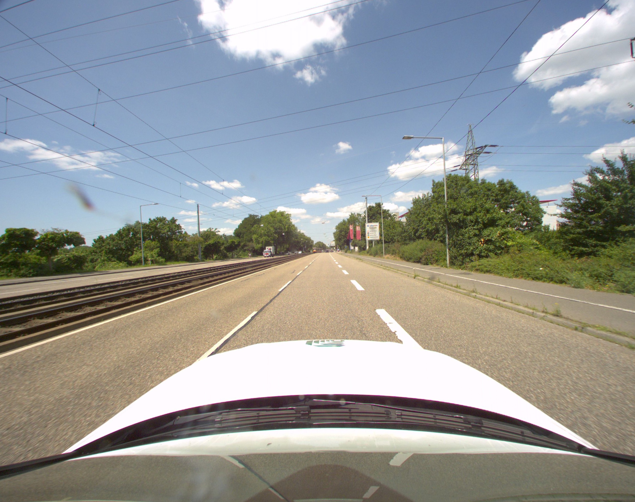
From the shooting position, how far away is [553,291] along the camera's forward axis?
6.63 metres

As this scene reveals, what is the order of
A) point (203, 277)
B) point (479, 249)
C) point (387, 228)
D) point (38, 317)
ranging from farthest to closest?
point (387, 228), point (203, 277), point (479, 249), point (38, 317)

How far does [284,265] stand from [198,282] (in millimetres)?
12107

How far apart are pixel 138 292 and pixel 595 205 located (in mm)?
25812

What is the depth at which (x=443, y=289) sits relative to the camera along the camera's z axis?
28.2ft

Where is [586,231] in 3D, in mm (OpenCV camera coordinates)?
(17069, -1169, 15328)

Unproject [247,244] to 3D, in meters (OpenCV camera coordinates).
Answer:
(-23.41, -1.54, 74.60)

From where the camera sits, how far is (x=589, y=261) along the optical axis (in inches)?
297

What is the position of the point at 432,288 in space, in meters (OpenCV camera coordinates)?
(4.18, 1.45, 9.01)

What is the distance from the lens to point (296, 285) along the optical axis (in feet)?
33.0

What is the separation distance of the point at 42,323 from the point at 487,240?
1713 centimetres

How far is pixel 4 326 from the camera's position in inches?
215

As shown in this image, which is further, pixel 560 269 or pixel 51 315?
pixel 560 269

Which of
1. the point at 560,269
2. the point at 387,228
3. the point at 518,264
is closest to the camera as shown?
the point at 560,269

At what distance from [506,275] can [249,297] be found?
1042 centimetres

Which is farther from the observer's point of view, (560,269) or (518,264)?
(518,264)

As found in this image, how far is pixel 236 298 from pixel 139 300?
131 inches

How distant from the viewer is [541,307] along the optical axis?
5.28 m

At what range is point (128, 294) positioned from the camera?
9285 mm

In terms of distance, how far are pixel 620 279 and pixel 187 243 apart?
49444 mm

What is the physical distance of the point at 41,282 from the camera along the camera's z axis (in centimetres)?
1589

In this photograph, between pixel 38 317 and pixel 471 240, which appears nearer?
pixel 38 317

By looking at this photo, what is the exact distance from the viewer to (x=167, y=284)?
37.8ft
